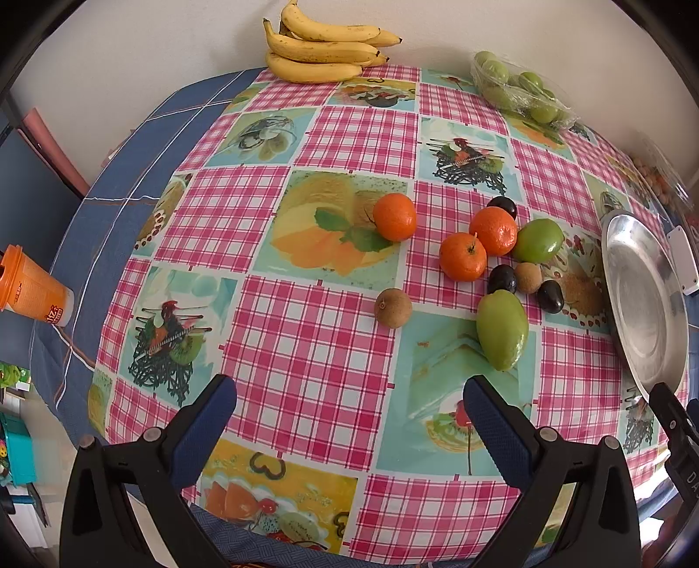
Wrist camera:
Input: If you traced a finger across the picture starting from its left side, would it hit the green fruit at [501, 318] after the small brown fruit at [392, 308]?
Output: yes
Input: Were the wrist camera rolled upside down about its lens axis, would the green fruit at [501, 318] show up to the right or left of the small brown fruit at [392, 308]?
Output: left
